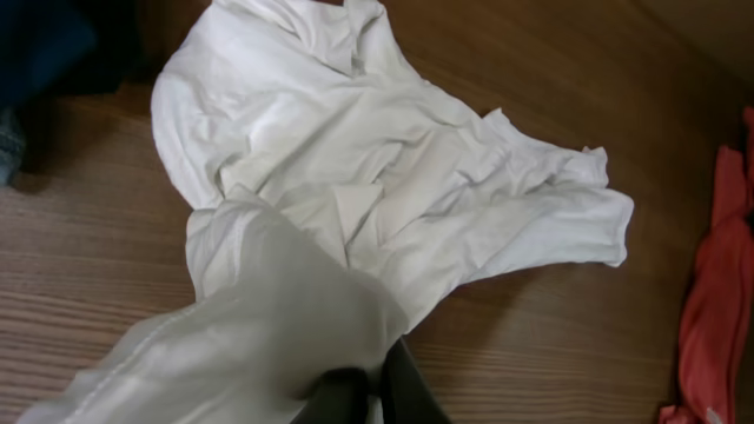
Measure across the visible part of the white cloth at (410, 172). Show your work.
Physical span: about 44.8 cm
Opposite edges: (181, 48), (576, 262)
Span in the image = sqrt((576 - 181)^2 + (262 - 48)^2) = 449 px
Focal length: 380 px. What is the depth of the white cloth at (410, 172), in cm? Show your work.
Distance from the camera = focal length * physical span / span in the image = 380 * 44.8 / 449 = 37.9 cm
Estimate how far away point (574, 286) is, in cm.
46.8
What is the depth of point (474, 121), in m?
0.39
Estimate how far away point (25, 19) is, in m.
0.19
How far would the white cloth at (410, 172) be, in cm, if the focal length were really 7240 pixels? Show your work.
Distance from the camera = focal length * physical span / span in the image = 7240 * 44.8 / 449 = 722.4 cm
